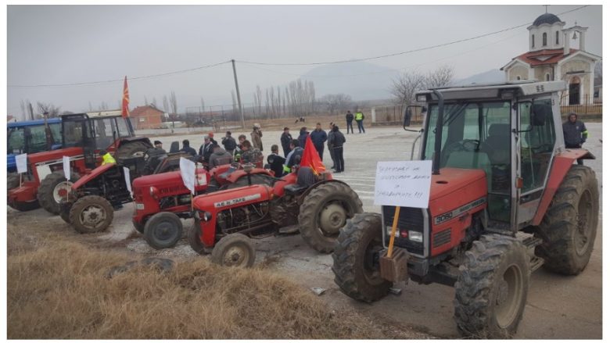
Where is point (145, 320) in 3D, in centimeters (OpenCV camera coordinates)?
(-133, 125, 377)

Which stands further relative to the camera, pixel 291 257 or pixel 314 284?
pixel 291 257

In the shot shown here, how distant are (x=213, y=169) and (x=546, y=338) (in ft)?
19.7

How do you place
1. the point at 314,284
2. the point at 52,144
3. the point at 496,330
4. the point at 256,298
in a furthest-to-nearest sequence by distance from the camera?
the point at 52,144 > the point at 314,284 > the point at 256,298 > the point at 496,330

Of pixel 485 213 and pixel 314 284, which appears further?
pixel 314 284

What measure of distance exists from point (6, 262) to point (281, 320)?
116 inches

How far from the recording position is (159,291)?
14.7ft

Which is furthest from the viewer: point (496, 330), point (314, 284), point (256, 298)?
point (314, 284)

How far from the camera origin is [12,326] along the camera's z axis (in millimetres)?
3756

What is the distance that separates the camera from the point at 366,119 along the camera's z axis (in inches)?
1551

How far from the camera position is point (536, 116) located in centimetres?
437

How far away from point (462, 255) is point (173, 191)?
5.33 meters

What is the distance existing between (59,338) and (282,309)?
190 cm

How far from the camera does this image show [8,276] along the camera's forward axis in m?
4.70

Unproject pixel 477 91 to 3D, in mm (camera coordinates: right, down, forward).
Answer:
(1726, -799, 4520)

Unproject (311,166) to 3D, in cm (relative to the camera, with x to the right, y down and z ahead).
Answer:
(10, -7, 697)

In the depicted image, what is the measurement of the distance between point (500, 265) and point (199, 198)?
411 centimetres

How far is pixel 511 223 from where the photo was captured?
14.8 ft

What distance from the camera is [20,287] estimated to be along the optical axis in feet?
14.8

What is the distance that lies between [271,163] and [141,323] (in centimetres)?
505

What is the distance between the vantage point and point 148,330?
372cm

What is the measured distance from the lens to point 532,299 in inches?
185

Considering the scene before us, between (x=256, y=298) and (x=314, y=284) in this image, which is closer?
(x=256, y=298)
